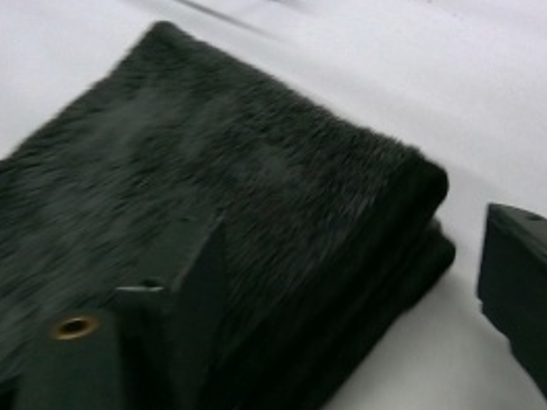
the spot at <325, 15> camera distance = 20.4 cm
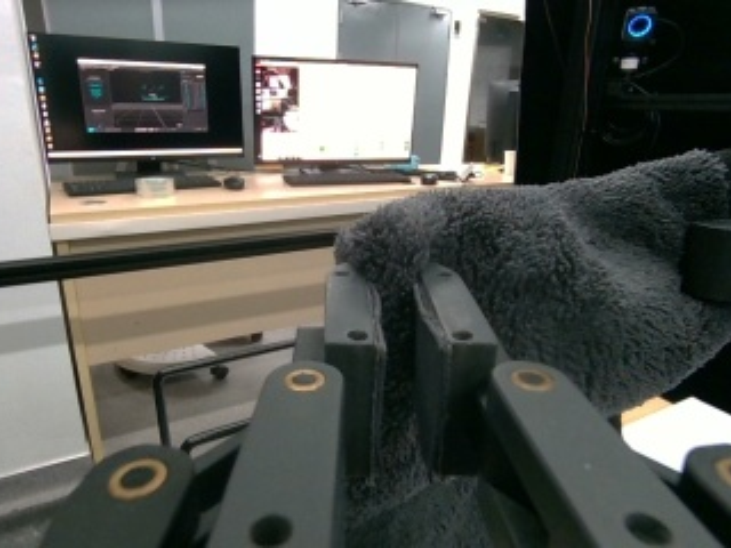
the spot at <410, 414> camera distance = 10.1 cm
